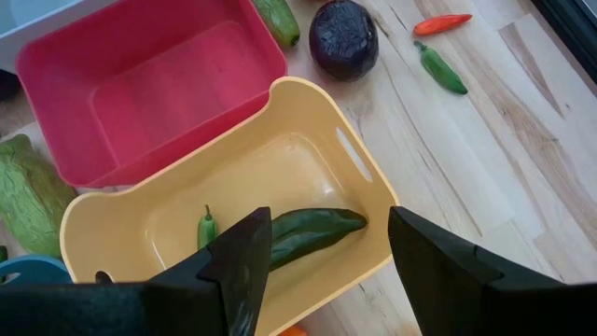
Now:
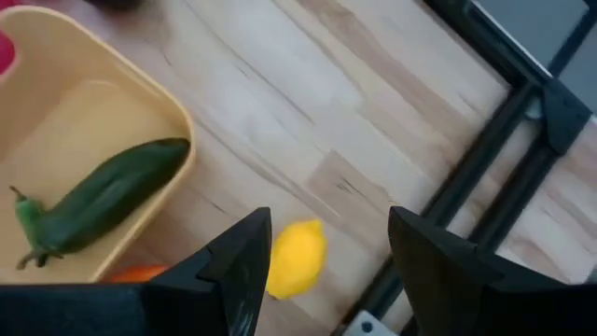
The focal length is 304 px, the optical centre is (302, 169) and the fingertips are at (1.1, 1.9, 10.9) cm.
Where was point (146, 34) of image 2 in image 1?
[351, 104]
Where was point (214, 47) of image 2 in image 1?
[407, 132]
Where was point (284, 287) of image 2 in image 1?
out of view
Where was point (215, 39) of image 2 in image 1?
[410, 126]
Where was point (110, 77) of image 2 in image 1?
[313, 137]
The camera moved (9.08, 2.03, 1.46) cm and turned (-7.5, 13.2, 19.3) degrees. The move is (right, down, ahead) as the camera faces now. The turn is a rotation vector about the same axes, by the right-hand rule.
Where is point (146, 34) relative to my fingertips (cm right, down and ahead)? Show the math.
In image 1: (351, 104)
Lens distortion: small
Without the rotation = (351, 104) rotated by (7.5, -13.2, -19.3) degrees = (250, 60)
Parallax in x = 250 − 146 = 104 px
Pixels from centre = 250 − 302 = -52 px
Depth = (focal length × move right − pixels from centre × move ahead) / parallax = (304 × 9.08 − (-52) × 1.46) / 104 = (2760.32 − (-75.92)) / 104 = 2836.24 / 104 = 27.3 cm
Right of the camera ≈ -14.2 cm
Down from the camera ≈ -12.3 cm
From the fingertips = (right, down, depth) − fingertips = (-14.2, -12.3, 27.3) − (1.1, 1.9, 10.9) = (-15.3, -14.2, 16.4) cm
Between the fingers? no
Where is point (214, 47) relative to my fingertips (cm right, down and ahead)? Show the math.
In image 1: (407, 132)
Lens distortion: small
Without the rotation = (407, 132) rotated by (7.5, -13.2, -19.3) degrees = (312, 73)
Parallax in x = 312 − 214 = 98 px
Pixels from centre = 312 − 302 = 10 px
Depth = (focal length × move right − pixels from centre × move ahead) / parallax = (304 × 9.08 − 10 × 1.46) / 98 = (2760.32 − 14.6) / 98 = 2745.72 / 98 = 28.0 cm
Right of the camera = (x − centre x) × depth / focal length = (214 − 302) × 28.0 / 304 = -8.1 cm
Down from the camera = (y − centre y) × depth / focal length = (47 − 169) × 28.0 / 304 = -11.2 cm
From the fingertips = (right, down, depth) − fingertips = (-8.1, -11.2, 28.0) − (1.1, 1.9, 10.9) = (-9.2, -13.1, 17.1) cm
Between the fingers? no
